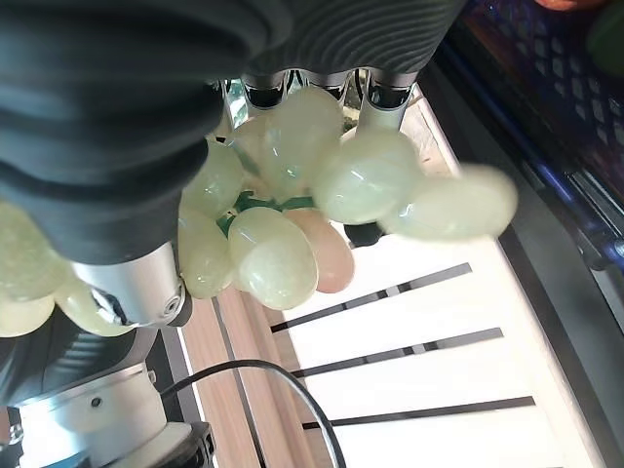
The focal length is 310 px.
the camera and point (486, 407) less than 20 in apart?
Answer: Yep
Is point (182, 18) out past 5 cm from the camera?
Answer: Nope
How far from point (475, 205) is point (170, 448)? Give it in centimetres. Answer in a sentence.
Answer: Point (170, 448) and point (475, 205) sit about 20 cm from each other.
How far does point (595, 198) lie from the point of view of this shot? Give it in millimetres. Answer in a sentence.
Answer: Point (595, 198) lies at roughly 257 mm from the camera.
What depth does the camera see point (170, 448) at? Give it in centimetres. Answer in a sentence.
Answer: In this image, the depth of point (170, 448) is roughly 18 cm.
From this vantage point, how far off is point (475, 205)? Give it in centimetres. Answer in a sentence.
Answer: The estimated depth of point (475, 205) from the camera is 10 cm.
